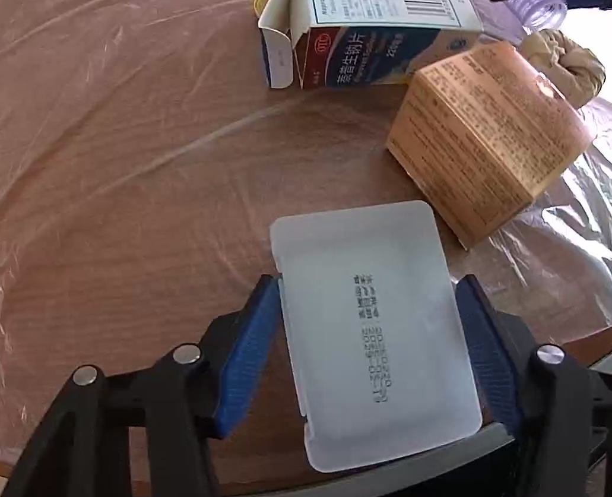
The range from the camera to the wooden table at <73, 165> is 14.2 cm.
The distance separating the wooden table at <73, 165> and the brown carton at <488, 139> is roughly 17.1 cm.
Straight-line distance, the flat white plastic tray at <370, 320> to the spot at <76, 383>: 8.1 cm.
